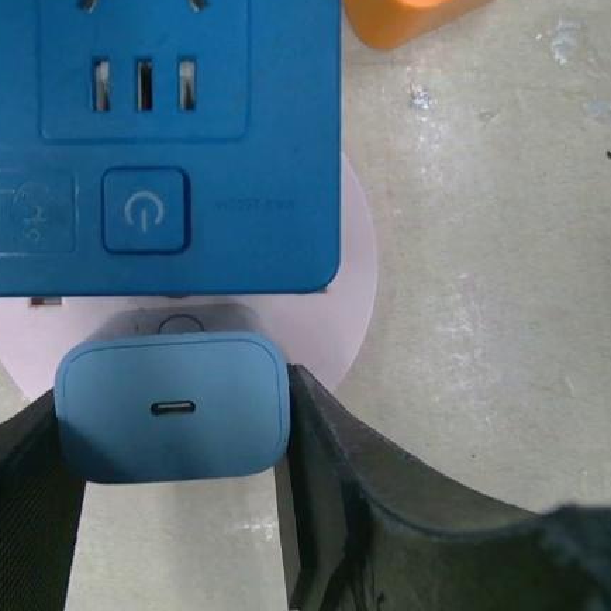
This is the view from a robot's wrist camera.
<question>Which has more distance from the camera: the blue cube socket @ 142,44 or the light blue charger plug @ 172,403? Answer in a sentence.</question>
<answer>That's the light blue charger plug.</answer>
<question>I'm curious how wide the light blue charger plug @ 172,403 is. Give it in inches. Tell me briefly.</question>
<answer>About 1.0 in across.</answer>
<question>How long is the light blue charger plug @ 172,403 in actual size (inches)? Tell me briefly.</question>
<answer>Roughly 1.6 in at its longest.</answer>
